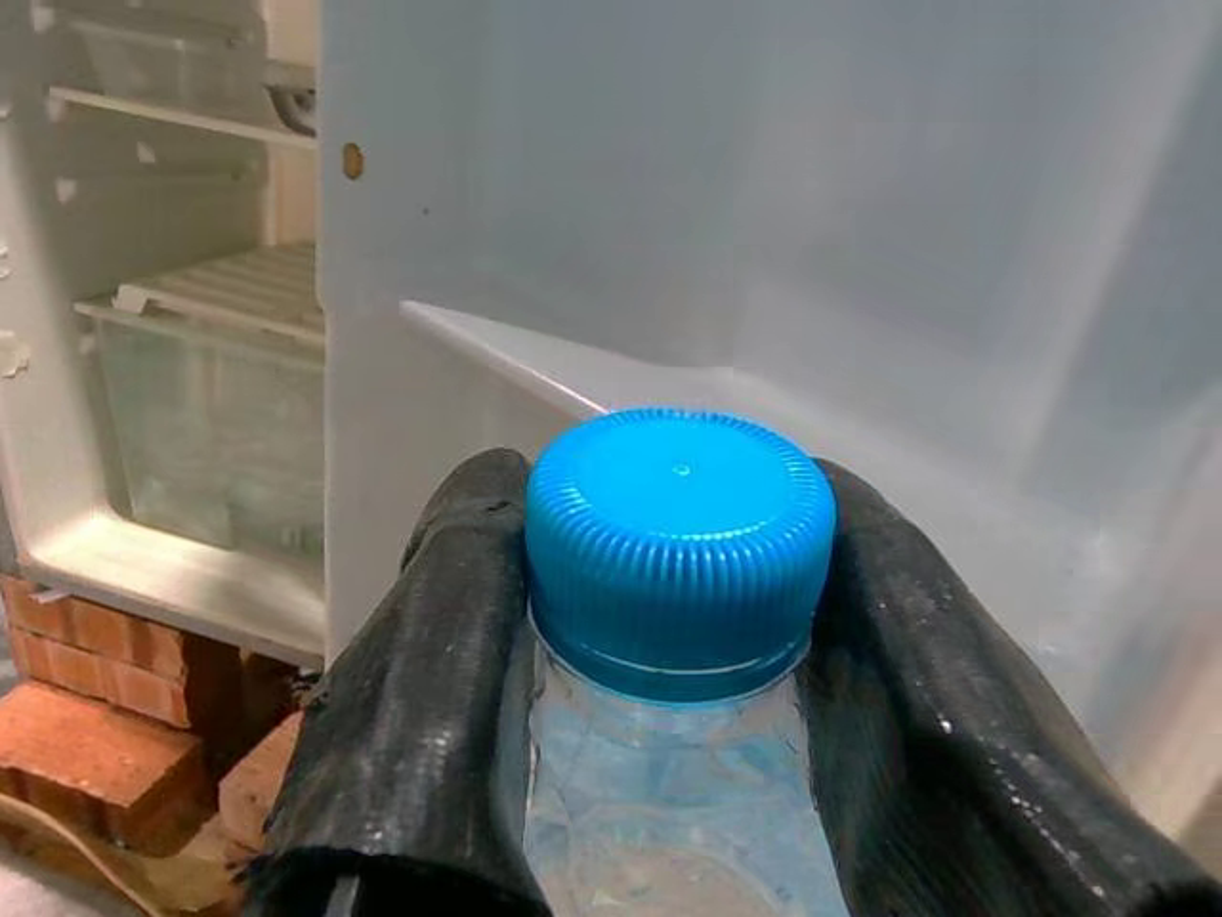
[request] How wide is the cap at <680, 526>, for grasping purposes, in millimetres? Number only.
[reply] 28
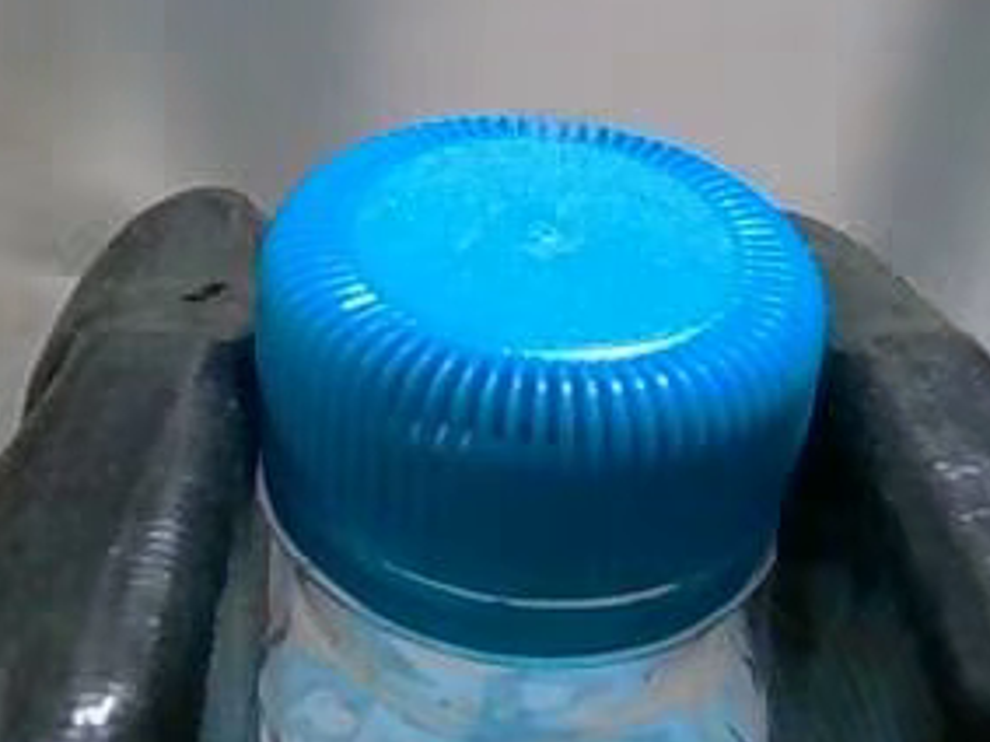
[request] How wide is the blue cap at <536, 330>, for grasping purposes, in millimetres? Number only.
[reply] 28
